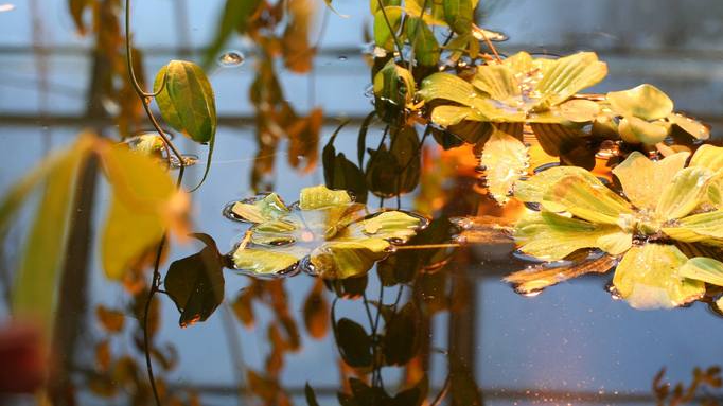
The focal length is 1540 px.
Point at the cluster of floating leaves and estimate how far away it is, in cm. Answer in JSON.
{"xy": [316, 234], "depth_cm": 73.9}
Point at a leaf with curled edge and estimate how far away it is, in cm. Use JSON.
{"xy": [557, 274], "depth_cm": 71.9}
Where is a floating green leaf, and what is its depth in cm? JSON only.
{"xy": [655, 278], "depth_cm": 71.0}
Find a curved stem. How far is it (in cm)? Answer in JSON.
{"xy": [129, 45], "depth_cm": 81.2}
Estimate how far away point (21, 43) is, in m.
0.965
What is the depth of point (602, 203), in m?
0.751
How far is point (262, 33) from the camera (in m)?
0.963
